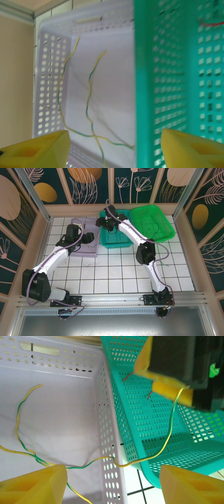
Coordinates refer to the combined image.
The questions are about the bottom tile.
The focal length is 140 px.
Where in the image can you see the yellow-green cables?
(103, 458)

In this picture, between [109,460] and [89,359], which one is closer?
[109,460]

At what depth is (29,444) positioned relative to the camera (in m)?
0.244

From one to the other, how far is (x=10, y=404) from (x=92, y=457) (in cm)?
18.5

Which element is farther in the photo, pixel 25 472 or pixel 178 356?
pixel 25 472

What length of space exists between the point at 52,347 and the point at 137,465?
0.952 ft

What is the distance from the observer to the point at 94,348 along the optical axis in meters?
0.283

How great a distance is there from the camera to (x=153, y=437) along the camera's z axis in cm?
34.0

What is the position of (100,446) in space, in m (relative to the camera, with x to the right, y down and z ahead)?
(-0.022, 0.053, 0.281)

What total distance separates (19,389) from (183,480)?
1.039 ft

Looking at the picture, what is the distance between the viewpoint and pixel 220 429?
316 millimetres

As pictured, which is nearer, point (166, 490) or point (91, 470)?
point (166, 490)

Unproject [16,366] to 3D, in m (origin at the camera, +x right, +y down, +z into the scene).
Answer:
(-0.200, -0.114, 0.290)

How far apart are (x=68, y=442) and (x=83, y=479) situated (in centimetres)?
7.3

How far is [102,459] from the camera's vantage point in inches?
10.62

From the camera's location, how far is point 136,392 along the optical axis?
380mm

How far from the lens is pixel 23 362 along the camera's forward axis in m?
0.288

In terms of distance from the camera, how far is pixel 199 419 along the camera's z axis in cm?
35.2
